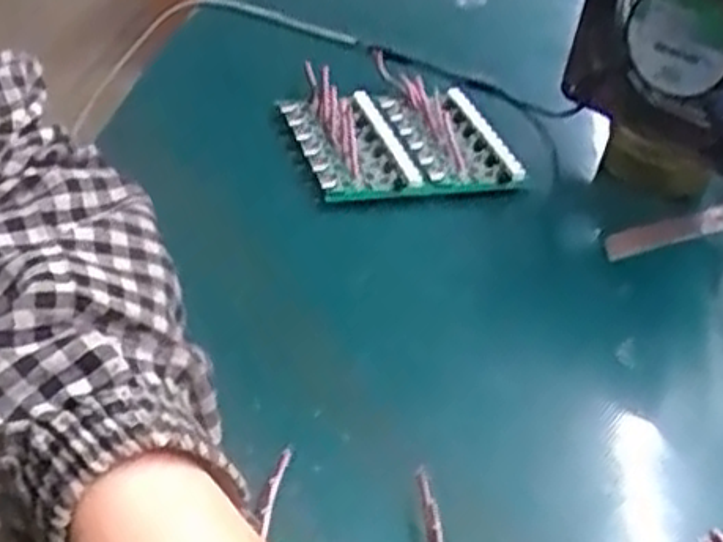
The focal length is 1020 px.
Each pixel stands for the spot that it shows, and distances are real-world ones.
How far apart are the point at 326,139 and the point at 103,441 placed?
12.88 inches

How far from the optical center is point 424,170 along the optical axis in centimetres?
56.1

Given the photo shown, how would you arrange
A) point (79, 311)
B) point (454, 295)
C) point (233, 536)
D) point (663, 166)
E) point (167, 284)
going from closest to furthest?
point (233, 536), point (79, 311), point (167, 284), point (454, 295), point (663, 166)

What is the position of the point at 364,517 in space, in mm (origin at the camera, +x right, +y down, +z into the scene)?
(1, 93, 383)

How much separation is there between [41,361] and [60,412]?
0.02 meters

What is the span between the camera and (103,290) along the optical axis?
0.33 meters

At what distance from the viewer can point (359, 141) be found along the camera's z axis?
0.58 m

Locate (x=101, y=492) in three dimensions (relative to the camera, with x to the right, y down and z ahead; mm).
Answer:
(-68, 58, 263)

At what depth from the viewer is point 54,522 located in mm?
268

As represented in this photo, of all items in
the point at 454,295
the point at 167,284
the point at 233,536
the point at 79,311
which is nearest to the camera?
the point at 233,536

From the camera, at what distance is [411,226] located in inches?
21.94

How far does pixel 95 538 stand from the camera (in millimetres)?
259

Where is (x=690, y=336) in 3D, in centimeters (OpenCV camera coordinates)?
(17.2, 3.4, 53.7)

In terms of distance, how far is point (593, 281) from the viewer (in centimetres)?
56.0

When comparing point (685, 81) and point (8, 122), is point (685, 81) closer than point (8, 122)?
No

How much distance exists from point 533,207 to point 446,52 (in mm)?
274

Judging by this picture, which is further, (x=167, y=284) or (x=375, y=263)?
(x=375, y=263)

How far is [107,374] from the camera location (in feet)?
0.96

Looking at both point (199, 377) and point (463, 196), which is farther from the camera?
point (463, 196)

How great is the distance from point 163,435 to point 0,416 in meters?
0.05

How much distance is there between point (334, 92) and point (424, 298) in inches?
5.71

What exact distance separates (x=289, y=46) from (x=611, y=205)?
0.22 metres

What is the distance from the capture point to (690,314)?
1.789 feet
